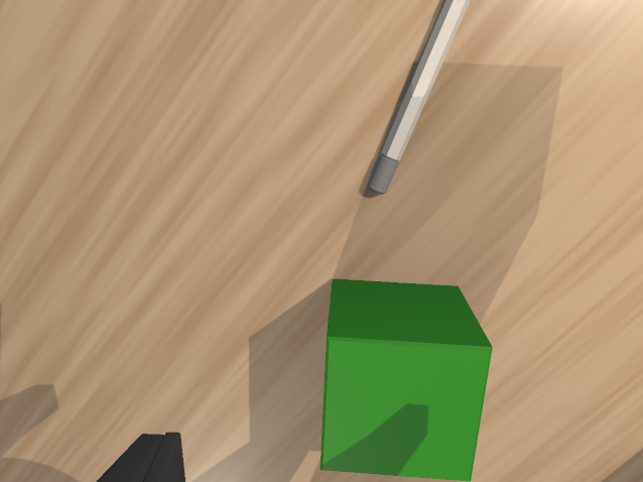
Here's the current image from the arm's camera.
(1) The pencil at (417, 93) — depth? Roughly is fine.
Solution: around 0.16 meters
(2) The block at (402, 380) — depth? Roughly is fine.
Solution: around 0.15 meters
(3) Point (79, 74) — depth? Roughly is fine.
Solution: around 0.18 meters
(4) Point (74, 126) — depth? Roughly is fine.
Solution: around 0.18 meters
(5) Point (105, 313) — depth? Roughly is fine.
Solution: around 0.20 meters
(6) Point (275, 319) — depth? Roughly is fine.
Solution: around 0.20 meters
